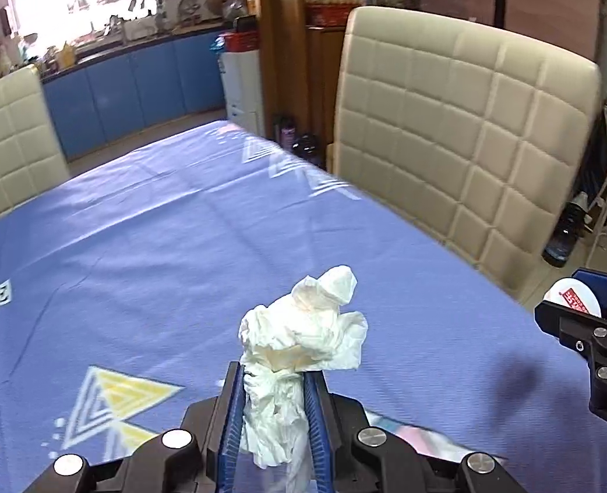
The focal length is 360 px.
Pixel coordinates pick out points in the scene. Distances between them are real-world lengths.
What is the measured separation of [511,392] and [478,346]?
0.144 feet

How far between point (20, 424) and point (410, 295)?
325mm

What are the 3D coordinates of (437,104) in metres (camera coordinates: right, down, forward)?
(0.190, -0.202, 0.453)

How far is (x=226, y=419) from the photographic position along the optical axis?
0.082 meters

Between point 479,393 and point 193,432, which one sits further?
point 479,393

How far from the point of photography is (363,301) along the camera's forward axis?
27.3 cm

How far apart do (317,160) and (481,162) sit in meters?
1.579

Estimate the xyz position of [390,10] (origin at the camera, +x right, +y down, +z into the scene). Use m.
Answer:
(0.141, -0.370, 0.459)

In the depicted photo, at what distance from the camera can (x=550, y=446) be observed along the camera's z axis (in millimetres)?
169

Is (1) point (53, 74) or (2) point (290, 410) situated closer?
(2) point (290, 410)

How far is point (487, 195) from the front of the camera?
0.434 metres

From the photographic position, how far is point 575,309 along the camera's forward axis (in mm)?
142

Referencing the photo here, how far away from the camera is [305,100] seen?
183.3cm

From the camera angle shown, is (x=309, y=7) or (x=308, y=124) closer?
(x=309, y=7)

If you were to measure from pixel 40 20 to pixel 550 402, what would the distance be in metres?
3.663

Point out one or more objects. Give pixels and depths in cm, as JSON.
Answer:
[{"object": "cap", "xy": [573, 297], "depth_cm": 16.2}, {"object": "cream quilted chair", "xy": [466, 134], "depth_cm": 43.4}, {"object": "purple tablecloth", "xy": [134, 257], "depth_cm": 31.9}, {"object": "crumpled white tissue", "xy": [303, 344], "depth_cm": 11.2}]

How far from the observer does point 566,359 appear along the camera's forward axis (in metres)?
0.221

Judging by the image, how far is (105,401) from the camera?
0.204 metres
